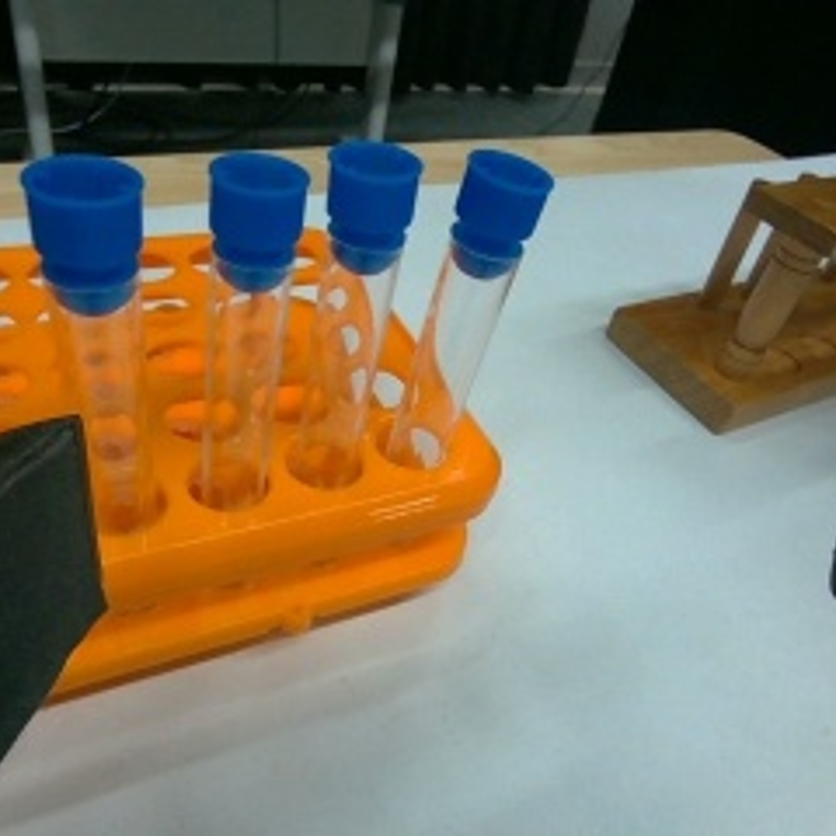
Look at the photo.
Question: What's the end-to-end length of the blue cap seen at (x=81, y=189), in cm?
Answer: 2.2 cm

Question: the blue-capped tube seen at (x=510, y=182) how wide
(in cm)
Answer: 1.3 cm

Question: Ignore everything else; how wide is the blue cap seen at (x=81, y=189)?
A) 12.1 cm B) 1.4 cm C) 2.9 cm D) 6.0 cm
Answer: B) 1.4 cm

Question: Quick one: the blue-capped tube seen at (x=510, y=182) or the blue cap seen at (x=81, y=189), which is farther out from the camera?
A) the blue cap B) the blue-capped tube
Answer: B) the blue-capped tube

